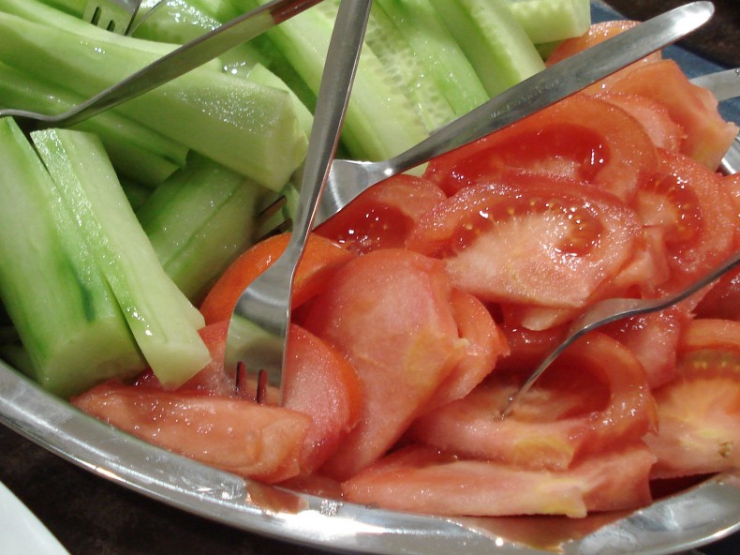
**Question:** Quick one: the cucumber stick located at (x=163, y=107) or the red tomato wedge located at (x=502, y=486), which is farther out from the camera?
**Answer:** I'd go with the cucumber stick.

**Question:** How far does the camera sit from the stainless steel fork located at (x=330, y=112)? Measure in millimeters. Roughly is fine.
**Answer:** Roughly 335 millimetres from the viewpoint.

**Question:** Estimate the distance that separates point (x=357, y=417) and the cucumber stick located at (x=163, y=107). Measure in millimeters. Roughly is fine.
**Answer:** About 115 millimetres, straight-line.

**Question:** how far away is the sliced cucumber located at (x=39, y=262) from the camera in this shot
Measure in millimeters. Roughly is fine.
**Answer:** I'd say 333 millimetres.

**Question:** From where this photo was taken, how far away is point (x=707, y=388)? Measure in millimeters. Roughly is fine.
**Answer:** 313 millimetres.

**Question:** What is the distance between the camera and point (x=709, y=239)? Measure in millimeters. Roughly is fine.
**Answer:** Somewhere near 333 millimetres.

